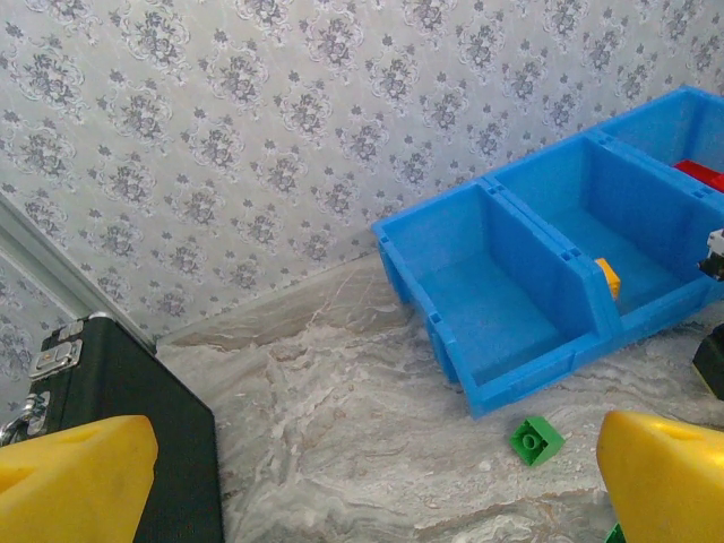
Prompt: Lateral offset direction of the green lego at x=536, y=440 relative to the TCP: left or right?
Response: Right.

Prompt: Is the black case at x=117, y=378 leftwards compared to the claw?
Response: Yep.

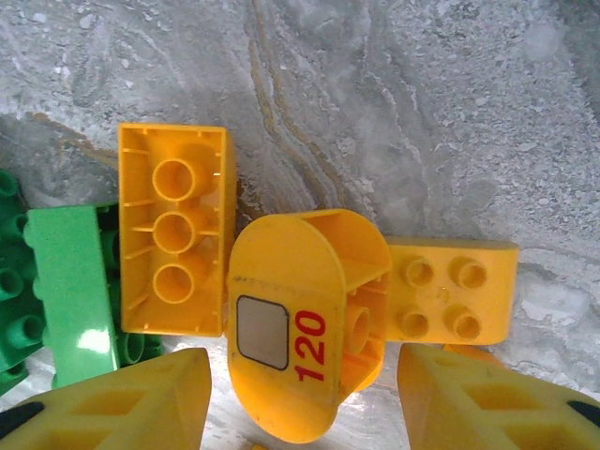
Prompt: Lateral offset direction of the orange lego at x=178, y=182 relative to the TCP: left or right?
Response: Left.

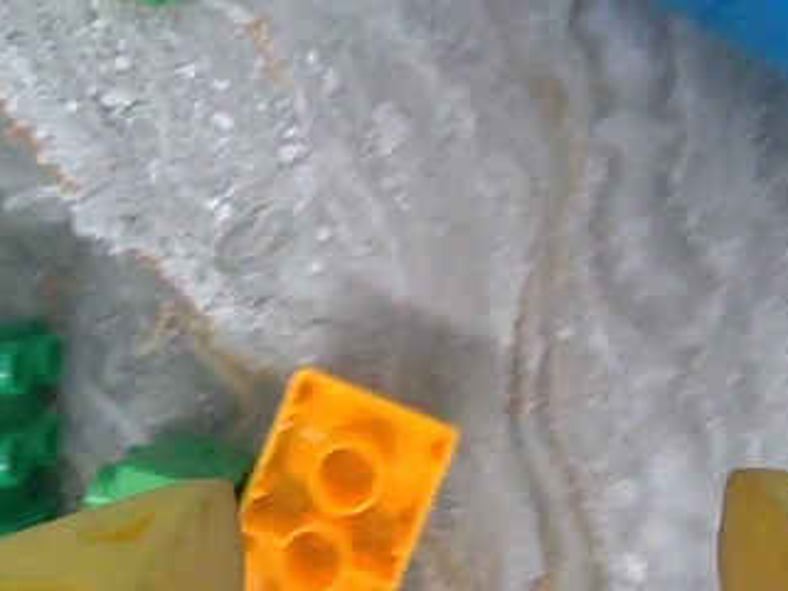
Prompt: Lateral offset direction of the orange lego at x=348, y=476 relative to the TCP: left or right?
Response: Left.

